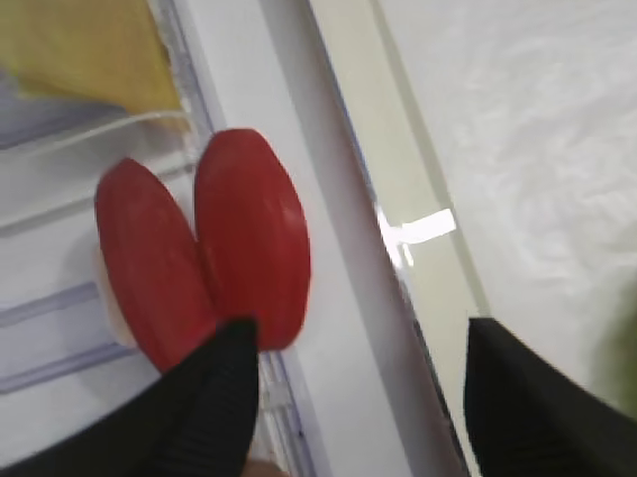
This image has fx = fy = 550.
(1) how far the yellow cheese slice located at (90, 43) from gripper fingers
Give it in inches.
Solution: 6.3
